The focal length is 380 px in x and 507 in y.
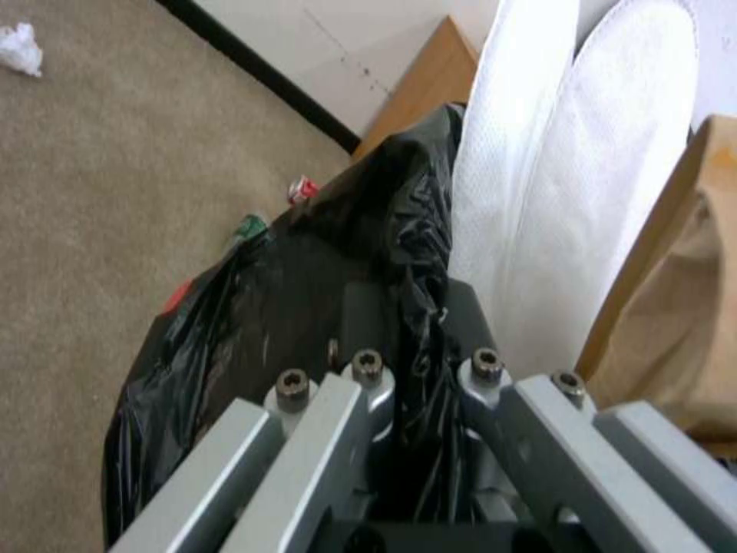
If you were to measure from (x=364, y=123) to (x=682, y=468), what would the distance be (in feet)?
3.881

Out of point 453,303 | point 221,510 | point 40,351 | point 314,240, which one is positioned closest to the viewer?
point 221,510

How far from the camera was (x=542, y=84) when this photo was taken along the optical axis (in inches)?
6.01

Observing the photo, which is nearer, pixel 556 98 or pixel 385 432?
pixel 385 432

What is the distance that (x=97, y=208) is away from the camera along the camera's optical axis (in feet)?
1.789

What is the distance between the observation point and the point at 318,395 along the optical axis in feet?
0.267

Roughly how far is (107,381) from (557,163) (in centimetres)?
54.2

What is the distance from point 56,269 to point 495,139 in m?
0.568

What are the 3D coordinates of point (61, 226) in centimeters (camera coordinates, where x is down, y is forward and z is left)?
(-4.9, 50.4, 41.4)

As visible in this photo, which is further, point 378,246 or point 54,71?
point 54,71

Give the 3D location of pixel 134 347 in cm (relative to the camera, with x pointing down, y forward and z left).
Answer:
(7.5, 51.3, 32.0)

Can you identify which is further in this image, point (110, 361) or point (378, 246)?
point (110, 361)

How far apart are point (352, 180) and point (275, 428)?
71 millimetres

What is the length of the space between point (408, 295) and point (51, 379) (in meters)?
0.521

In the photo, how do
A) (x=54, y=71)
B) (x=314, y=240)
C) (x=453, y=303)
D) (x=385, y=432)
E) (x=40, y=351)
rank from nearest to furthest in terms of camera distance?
(x=385, y=432), (x=453, y=303), (x=314, y=240), (x=40, y=351), (x=54, y=71)

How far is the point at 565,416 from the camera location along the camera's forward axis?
2.87 inches

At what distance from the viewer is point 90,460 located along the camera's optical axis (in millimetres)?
441

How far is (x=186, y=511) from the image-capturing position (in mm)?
61

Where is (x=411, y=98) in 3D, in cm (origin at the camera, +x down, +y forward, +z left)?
(-37.3, 105.6, -12.6)

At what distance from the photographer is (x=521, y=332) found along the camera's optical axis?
170 millimetres

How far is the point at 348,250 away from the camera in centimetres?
12.6

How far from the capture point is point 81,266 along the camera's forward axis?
50.1 centimetres

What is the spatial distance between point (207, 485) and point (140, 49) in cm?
86.4
